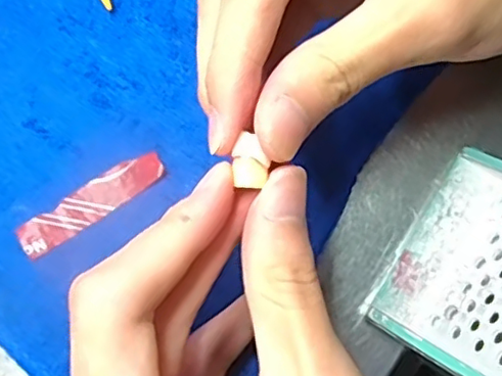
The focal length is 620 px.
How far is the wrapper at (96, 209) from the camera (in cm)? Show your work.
Endpoints: (21, 249), (159, 159)
Physical span ≈ 6.3 cm
Apparent span = √((159 − 21)² + (249 − 159)²) = 165 px
Distance = focal length × physical span / apparent span = 620 × 6.3 / 165 = 23.7 cm
